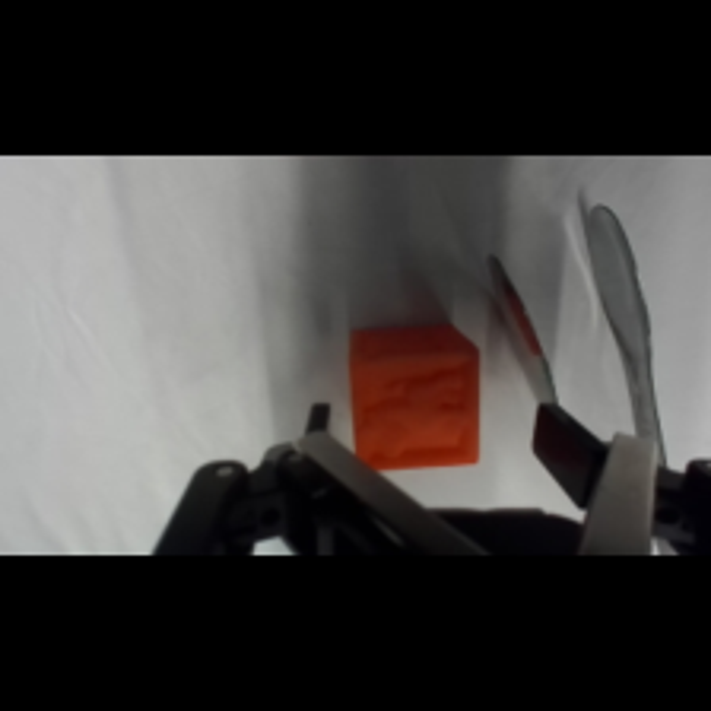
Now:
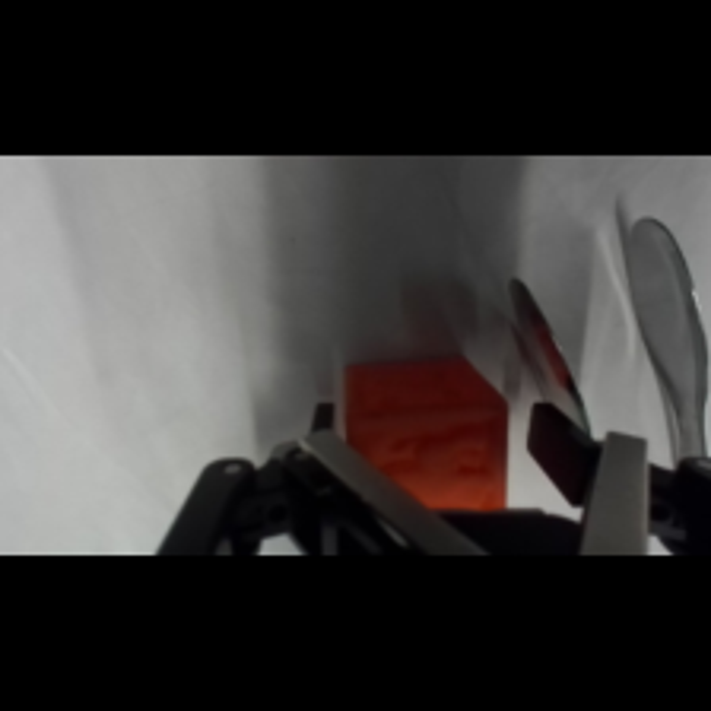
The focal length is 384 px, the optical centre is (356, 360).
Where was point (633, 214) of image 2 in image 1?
[590, 202]
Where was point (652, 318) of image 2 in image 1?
[610, 292]
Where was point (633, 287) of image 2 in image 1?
[594, 265]
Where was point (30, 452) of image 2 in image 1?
[87, 398]
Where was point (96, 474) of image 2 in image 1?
[141, 418]
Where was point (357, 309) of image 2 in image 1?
[361, 281]
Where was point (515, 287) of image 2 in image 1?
[492, 263]
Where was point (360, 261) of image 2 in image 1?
[364, 241]
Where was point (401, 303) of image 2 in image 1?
[398, 276]
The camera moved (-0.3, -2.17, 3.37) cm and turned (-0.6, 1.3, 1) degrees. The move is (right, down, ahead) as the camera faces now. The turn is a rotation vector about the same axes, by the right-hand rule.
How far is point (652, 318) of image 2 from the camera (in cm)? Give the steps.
In image 1: (610, 292)
Lens distortion: small
Corrected for the turn = (610, 292) rotated by (0.6, -1.3, -1) degrees = (597, 285)
Disparity in x = 597 − 652 = -55 px
Pixels from centre = 597 − 356 = 241 px
Depth = (focal length × move right − pixels from centre × move ahead) ÷ disparity = (384 × (-0.3) − 241 × 3.37) ÷ (-55) = (-115.2 − 812.17) ÷ (-55) = -927.37 ÷ (-55) = 16.9 cm
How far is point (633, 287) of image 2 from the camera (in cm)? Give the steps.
In image 1: (594, 265)
Lens distortion: small
Corrected for the turn = (594, 265) rotated by (0.6, -1.3, -1) degrees = (581, 258)
Disparity in x = 581 − 633 = -52 px
Pixels from centre = 581 − 356 = 225 px
Depth = (focal length × move right − pixels from centre × move ahead) ÷ disparity = (384 × (-0.3) − 225 × 3.37) ÷ (-52) = (-115.2 − 758.25) ÷ (-52) = -873.45 ÷ (-52) = 16.8 cm
